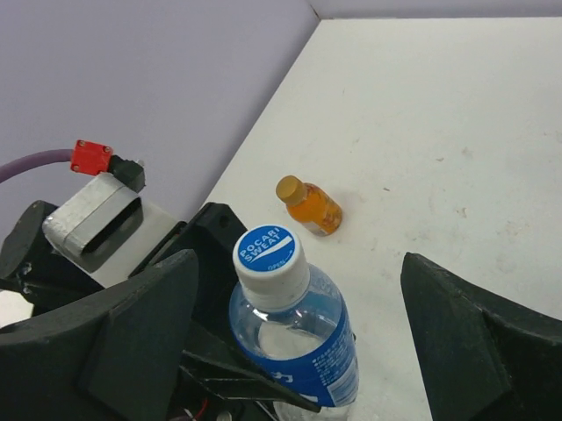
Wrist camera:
The vertical direction in the picture that takes the gold cap located at (289, 189) to the blue-and-white cap located at (271, 265) is down.
Compared with the blue-and-white cap located at (271, 265), the jaws are further to the right in the image.
the blue-and-white cap located at (271, 265) is the destination; in depth from the camera, the gold cap located at (289, 189) goes closer
In image coordinates, the gold cap located at (289, 189) lies on the following side of the gripper: left.
